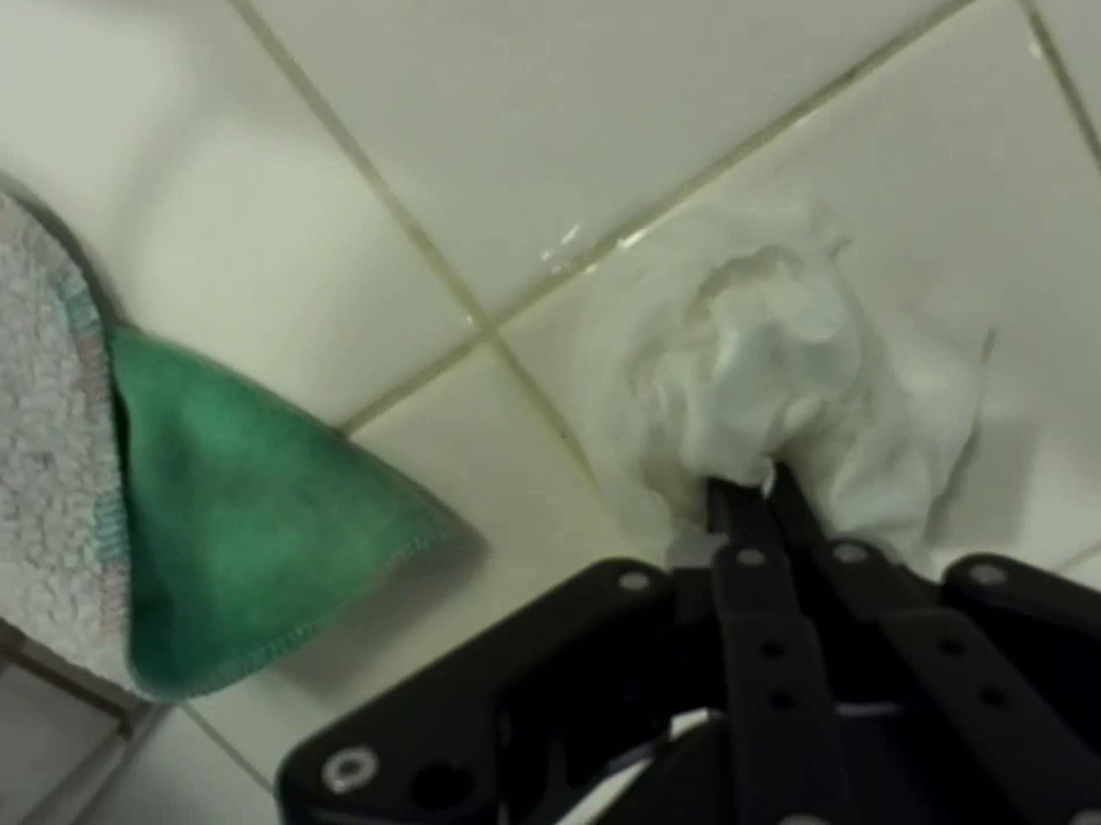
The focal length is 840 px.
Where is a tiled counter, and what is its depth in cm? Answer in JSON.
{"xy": [1083, 218], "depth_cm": 15.6}
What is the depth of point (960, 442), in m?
0.17
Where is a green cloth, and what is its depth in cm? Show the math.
Pixel: (257, 517)
Edge pixels: (127, 513), (427, 493)
Apparent size = √((427 - 127)² + (513 - 493)²) = 301 px
Actual size ≈ 5.4 cm
Depth = focal length · actual size / apparent size = 840 · 5.4 / 301 = 15.1 cm
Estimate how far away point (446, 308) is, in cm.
16.2
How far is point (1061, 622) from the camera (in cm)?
11.0
